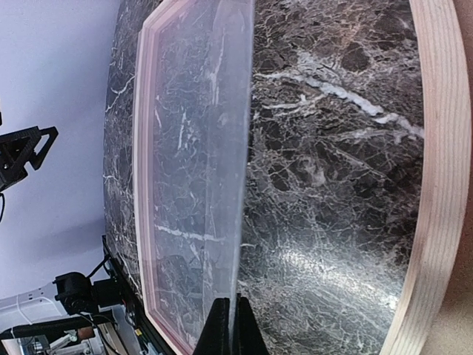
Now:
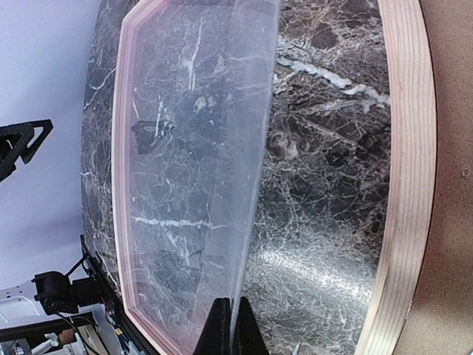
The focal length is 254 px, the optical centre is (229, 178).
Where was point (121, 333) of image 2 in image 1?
[140, 333]
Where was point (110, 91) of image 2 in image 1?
[131, 97]
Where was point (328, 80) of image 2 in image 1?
[359, 106]
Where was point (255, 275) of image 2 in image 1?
[277, 295]
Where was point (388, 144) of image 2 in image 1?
[417, 178]
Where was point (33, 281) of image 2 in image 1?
[54, 283]
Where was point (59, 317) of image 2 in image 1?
[79, 315]
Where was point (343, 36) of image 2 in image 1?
[375, 58]
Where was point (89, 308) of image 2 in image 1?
[109, 308]
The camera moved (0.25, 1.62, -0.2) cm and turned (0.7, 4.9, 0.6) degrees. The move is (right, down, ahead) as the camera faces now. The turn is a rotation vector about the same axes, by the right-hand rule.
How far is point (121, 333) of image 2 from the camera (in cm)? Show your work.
Match in image 1: (140, 333)
Lens distortion: too large to triangulate
Estimated depth ~ 43.0 cm
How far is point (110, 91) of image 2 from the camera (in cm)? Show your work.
Match in image 1: (131, 97)
Lens distortion: too large to triangulate
Estimated depth ~ 37.5 cm
